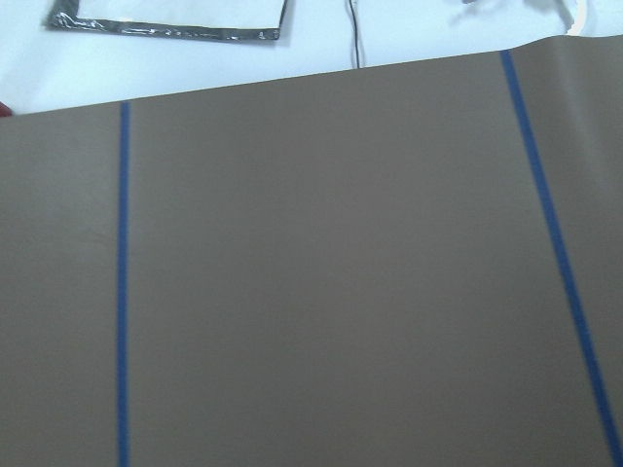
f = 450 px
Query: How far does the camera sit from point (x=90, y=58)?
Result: It's roughly 58.4 cm from the lens.
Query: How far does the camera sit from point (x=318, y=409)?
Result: It's roughly 37.7 cm from the lens.
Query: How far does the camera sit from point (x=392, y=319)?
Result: It's roughly 39.2 cm from the lens.
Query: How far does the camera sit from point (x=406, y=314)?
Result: It's roughly 39.2 cm from the lens.
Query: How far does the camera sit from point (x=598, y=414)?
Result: It's roughly 35.8 cm from the lens.
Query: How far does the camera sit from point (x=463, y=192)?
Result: It's roughly 42.0 cm from the lens.
